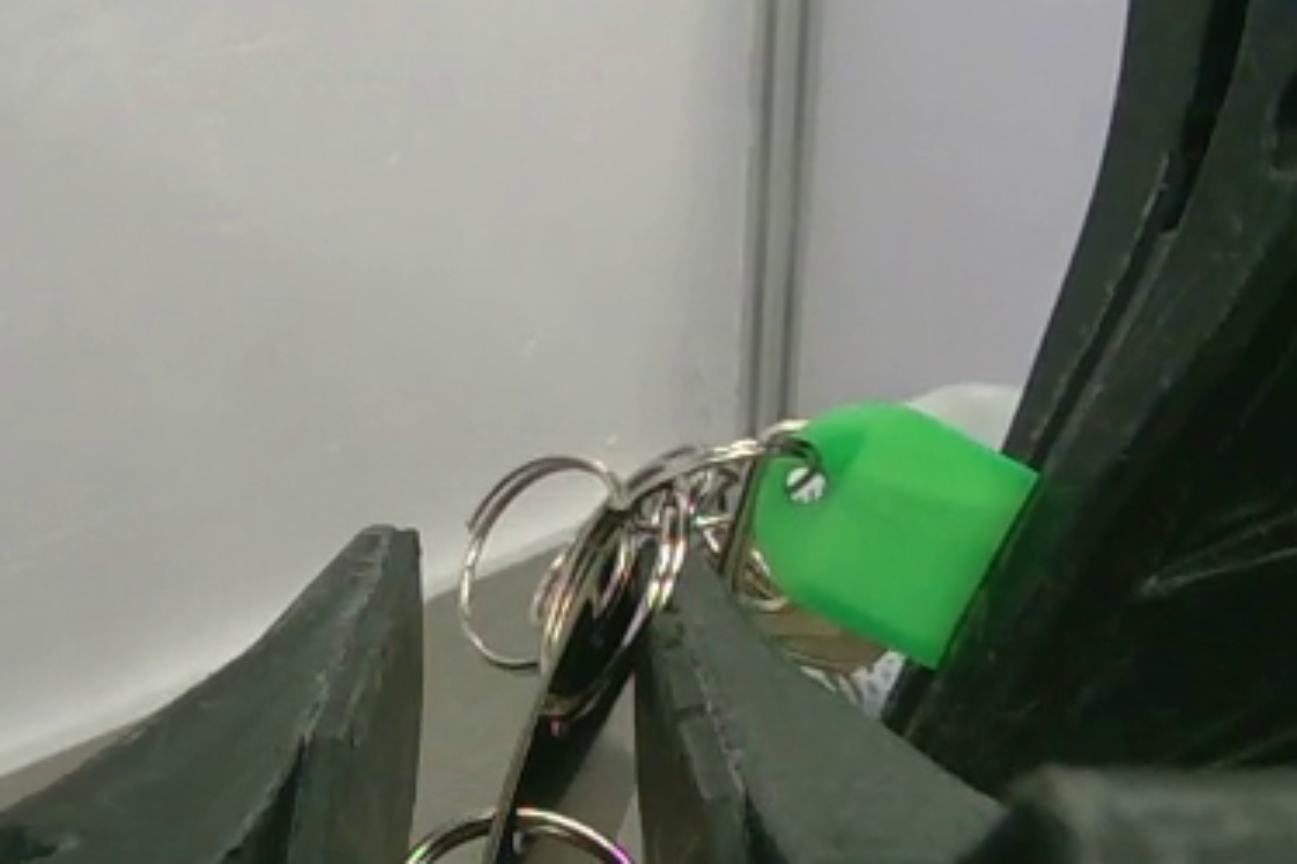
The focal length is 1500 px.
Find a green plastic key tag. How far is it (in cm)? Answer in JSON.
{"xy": [879, 515], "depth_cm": 14.2}
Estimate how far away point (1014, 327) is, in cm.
88.8
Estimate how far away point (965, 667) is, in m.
0.143
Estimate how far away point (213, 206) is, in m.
0.749
